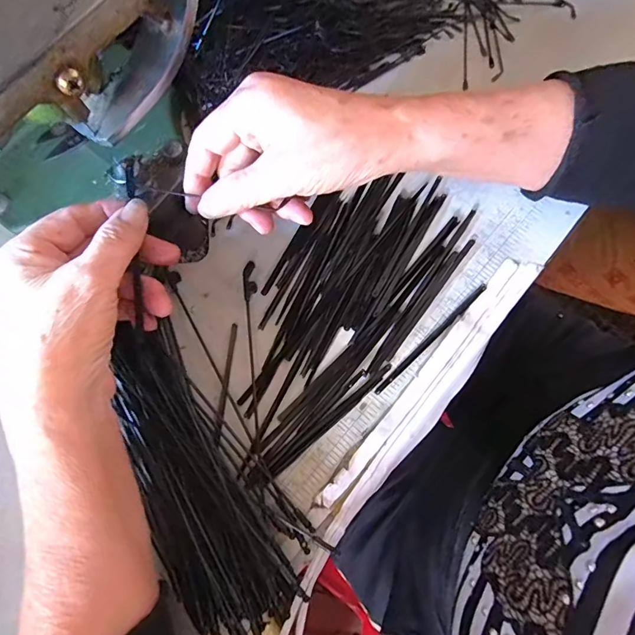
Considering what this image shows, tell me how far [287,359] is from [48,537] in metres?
0.149

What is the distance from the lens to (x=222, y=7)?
0.309 meters

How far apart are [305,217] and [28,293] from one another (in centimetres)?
14.7

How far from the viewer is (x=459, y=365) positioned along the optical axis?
0.899ft

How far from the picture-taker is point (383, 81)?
1.073ft

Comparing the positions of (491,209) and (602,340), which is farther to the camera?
(602,340)

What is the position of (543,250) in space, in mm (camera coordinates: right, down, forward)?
(150, -44, 290)

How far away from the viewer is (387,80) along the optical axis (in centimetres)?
32.6

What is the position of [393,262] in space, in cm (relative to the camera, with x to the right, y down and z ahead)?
(5.1, -3.6, 29.1)

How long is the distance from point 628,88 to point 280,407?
0.260 m

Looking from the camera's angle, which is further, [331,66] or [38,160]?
[331,66]

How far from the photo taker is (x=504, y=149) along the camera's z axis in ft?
0.785

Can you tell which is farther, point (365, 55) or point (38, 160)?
point (365, 55)

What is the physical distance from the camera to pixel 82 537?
0.602 ft

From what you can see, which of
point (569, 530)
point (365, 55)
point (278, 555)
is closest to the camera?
point (569, 530)

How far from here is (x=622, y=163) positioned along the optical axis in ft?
0.810

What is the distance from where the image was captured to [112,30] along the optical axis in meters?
0.164

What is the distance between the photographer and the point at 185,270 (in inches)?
11.80

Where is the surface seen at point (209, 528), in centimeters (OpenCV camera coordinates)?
(-6.0, 11.8, 24.3)

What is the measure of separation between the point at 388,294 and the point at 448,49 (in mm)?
200

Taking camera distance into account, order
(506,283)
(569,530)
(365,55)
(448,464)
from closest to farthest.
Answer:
(569,530) < (506,283) < (365,55) < (448,464)

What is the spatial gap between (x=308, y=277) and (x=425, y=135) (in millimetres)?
113

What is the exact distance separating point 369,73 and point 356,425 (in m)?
0.256
